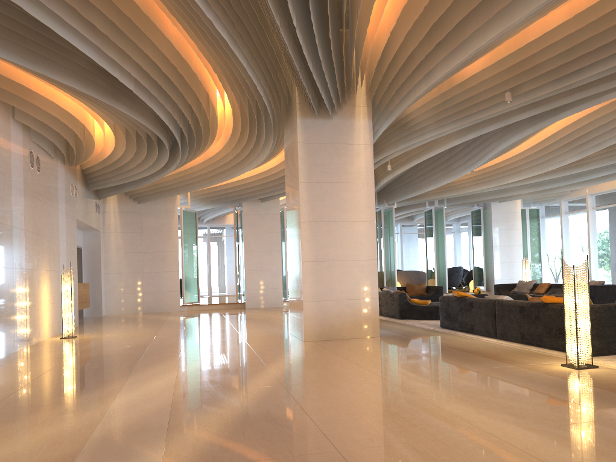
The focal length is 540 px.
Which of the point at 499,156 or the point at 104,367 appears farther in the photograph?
the point at 499,156

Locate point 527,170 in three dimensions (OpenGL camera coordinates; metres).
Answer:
(5.89, 1.62, -14.27)

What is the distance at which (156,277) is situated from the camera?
17390mm

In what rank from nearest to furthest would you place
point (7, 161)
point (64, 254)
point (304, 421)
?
point (304, 421)
point (7, 161)
point (64, 254)

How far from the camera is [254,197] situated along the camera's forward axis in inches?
676

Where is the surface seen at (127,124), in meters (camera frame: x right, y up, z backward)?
(-3.20, 1.89, -9.76)

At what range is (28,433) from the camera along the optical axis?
371 centimetres

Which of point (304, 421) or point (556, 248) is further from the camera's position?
point (556, 248)

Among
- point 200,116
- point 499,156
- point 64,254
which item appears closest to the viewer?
point 200,116

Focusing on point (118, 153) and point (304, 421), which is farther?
point (118, 153)

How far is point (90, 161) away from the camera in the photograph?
13571mm

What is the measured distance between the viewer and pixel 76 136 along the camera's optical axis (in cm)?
1303

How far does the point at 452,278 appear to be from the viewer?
75.1 ft

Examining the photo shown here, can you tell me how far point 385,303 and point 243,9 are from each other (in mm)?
7831

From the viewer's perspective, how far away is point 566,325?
17.8ft

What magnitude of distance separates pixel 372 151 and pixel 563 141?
5617mm

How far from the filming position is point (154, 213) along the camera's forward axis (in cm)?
1755

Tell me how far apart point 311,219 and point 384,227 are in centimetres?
1192

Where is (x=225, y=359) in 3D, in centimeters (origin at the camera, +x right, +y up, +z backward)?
(-105, -164, -675)

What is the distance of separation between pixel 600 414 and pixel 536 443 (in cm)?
88

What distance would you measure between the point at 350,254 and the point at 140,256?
10687 mm

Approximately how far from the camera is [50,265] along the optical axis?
34.9 feet

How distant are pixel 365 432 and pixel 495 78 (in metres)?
6.24
